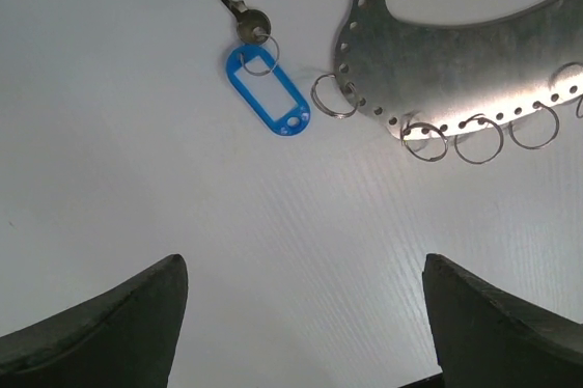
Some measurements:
In gripper-forward terms, how far away is the blue plastic tag from the tips? (Unit: cm) -> 8.8
Give me the side offset to the blue plastic tag, measured from the fingertips. (Unit: cm) -> left by 0.9
